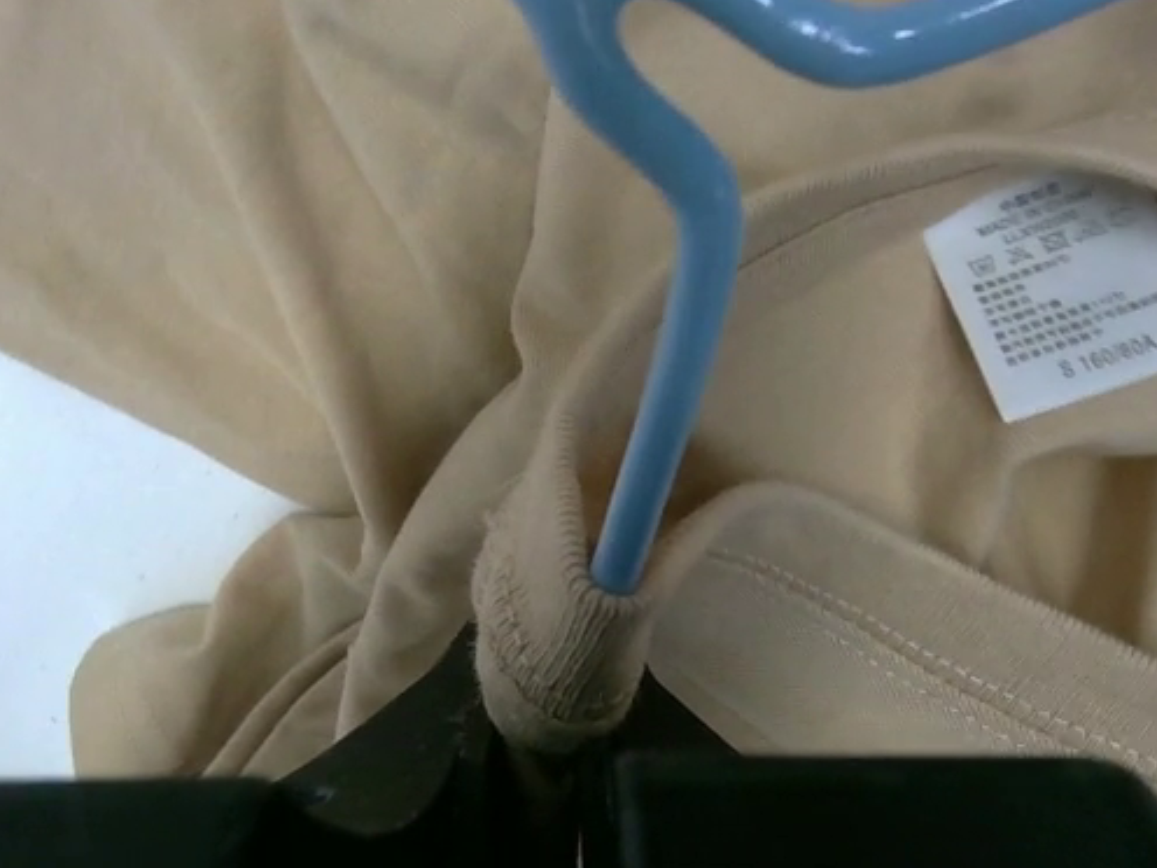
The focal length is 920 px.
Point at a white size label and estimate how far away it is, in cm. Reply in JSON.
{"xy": [1076, 295], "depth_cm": 17.1}
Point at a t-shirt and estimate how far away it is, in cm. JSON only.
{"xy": [554, 649], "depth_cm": 9.7}
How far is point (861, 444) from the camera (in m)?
0.174
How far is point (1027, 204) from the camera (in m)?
0.171
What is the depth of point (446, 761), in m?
0.082
